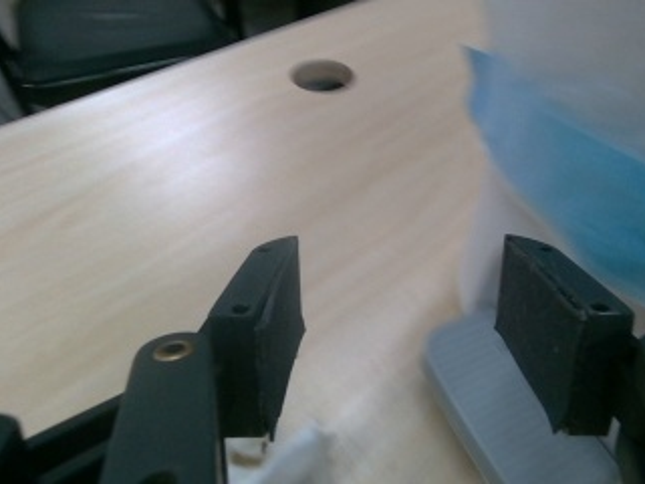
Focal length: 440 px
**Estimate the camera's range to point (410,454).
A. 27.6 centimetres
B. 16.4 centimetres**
B. 16.4 centimetres

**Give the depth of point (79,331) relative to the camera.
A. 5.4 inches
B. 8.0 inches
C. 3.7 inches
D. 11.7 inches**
B. 8.0 inches

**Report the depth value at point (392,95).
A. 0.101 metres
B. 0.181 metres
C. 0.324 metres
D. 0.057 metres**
C. 0.324 metres

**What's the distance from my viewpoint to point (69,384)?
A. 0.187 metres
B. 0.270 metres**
A. 0.187 metres

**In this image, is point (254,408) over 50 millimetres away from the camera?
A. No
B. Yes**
B. Yes

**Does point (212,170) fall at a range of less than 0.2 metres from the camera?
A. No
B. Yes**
A. No

